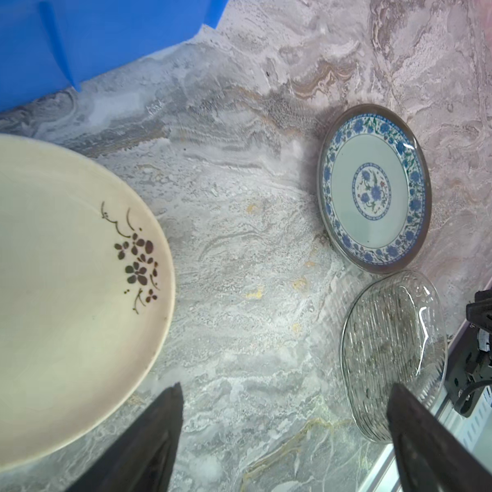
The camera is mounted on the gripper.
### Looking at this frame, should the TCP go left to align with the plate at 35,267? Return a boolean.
True

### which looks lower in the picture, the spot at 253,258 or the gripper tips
The gripper tips

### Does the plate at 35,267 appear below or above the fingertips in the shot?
Above

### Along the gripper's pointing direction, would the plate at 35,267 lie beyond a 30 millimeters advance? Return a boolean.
True

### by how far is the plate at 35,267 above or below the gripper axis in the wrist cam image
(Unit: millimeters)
up by 7

